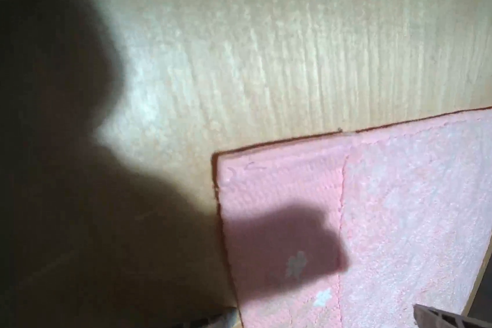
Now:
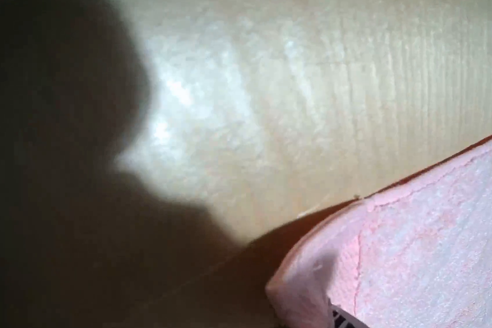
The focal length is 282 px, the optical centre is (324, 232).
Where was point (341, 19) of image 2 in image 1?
out of view
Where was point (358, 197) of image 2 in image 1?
moved
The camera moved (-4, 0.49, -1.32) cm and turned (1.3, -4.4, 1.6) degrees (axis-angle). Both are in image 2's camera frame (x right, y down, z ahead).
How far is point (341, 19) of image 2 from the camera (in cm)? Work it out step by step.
In image 1: out of view, so can't triangulate
Depth: about 7.7 cm
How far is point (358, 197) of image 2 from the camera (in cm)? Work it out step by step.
In image 1: it moved, so can't triangulate
Depth: about 11.0 cm
